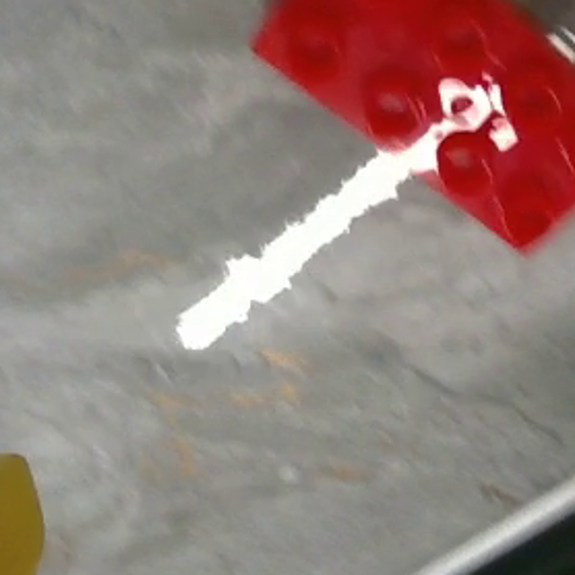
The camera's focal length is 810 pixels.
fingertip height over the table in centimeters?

7.8 cm

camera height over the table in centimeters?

14.0 cm

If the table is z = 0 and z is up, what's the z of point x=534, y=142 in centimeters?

2.1 cm

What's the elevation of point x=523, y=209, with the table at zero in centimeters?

2.1 cm

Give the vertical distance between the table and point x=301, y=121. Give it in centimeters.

0.0 cm

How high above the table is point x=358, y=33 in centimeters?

2.0 cm

